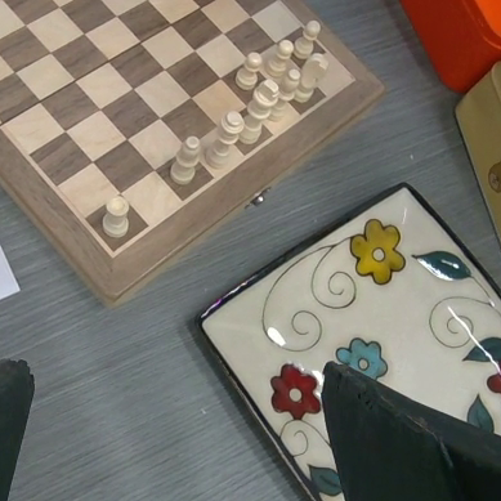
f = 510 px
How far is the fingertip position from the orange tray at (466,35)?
approx. 43.4 cm
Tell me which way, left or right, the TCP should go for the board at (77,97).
left
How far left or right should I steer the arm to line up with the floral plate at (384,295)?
right 15.1 cm
